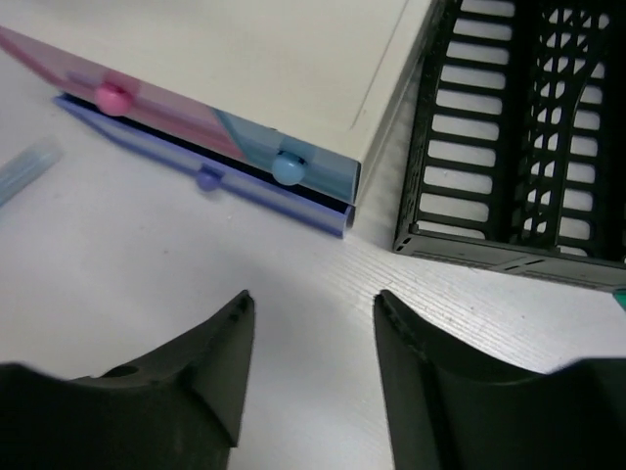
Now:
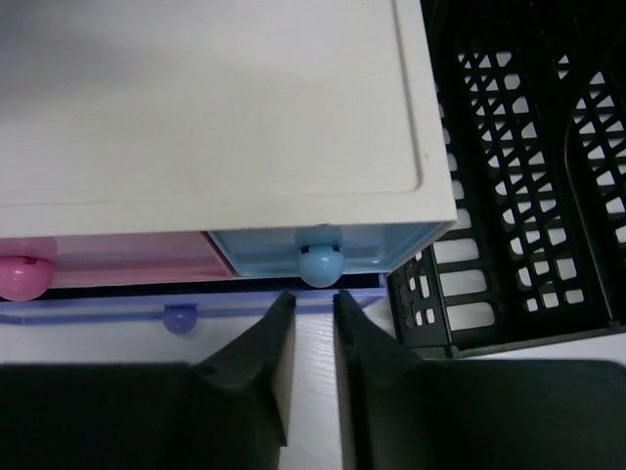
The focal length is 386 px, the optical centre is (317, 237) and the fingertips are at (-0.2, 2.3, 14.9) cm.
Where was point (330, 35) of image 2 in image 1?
out of view
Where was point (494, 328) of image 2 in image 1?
[485, 225]
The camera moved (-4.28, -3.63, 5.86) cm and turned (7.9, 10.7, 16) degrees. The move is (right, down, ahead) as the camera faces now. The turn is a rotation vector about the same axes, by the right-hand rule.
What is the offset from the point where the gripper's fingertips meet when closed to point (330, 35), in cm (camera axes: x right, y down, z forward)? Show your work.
Same point in image 1: out of view, so can't triangulate
Estimated depth ≈ 13.3 cm
Right of the camera = (x - centre x) × depth / focal length = (330 - 317) × 13.3 / 386 = 0.4 cm
Down from the camera = (y - centre y) × depth / focal length = (35 - 237) × 13.3 / 386 = -7.0 cm
From the fingertips = (right, down, depth) - fingertips = (0.4, -7.0, 13.3) - (-0.2, 2.3, 14.9) = (0.6, -9.3, -1.6) cm
Between the fingers? no
